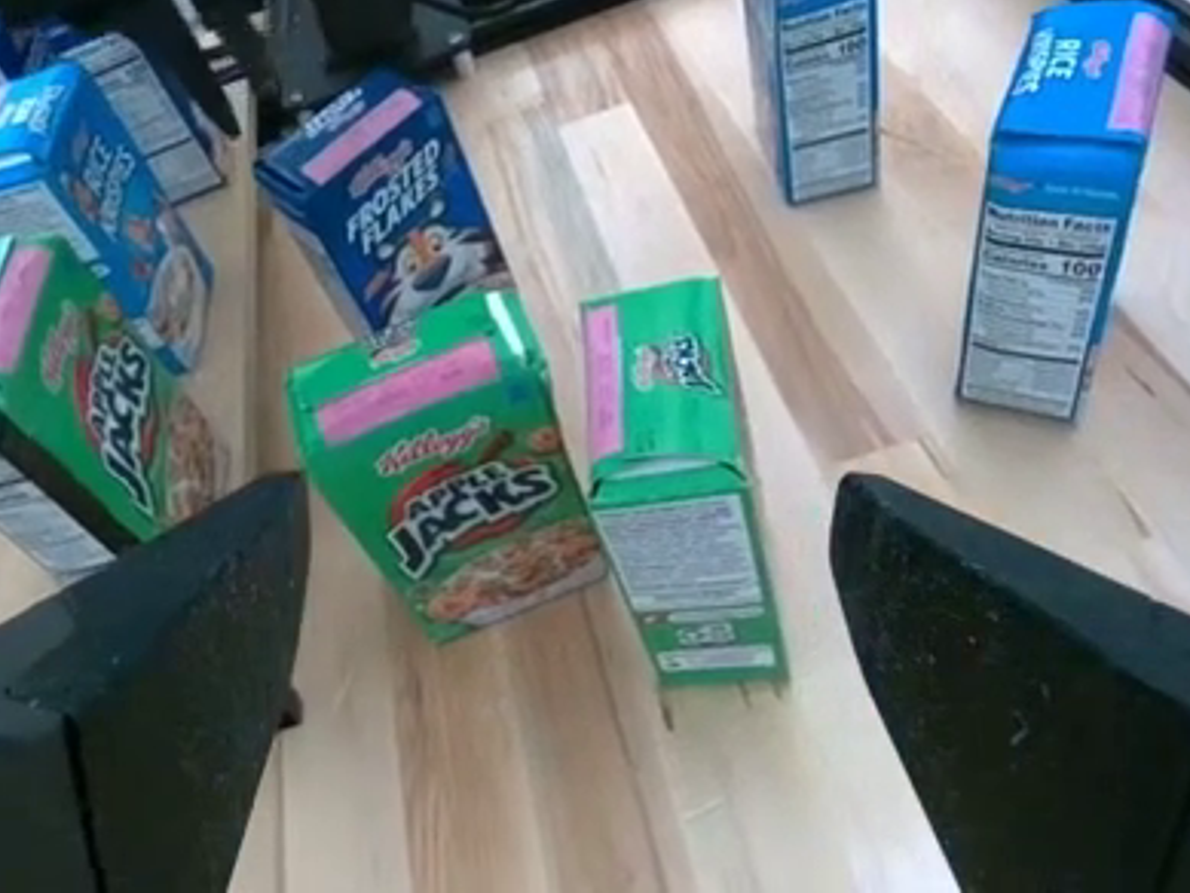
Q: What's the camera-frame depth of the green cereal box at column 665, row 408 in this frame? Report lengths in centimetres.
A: 25.5
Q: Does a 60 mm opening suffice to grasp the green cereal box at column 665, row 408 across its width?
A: Yes.
